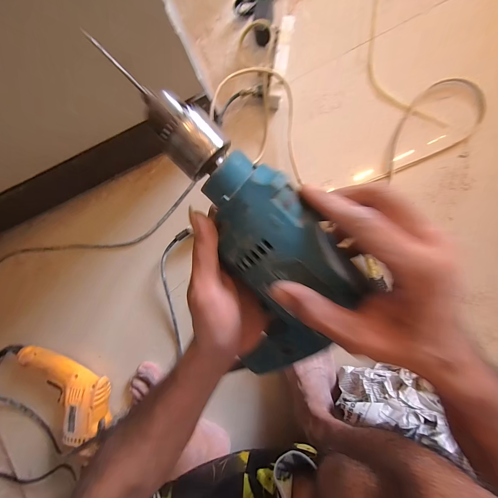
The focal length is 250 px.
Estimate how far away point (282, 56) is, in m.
0.451
